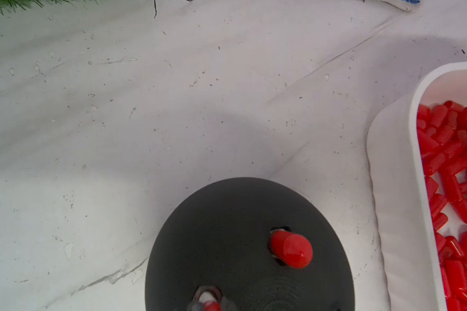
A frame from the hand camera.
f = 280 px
The z-distance from the camera to the red cap located at x=292, y=249 is 11 centimeters.
The red cap located at x=292, y=249 measures 1 centimeter across.
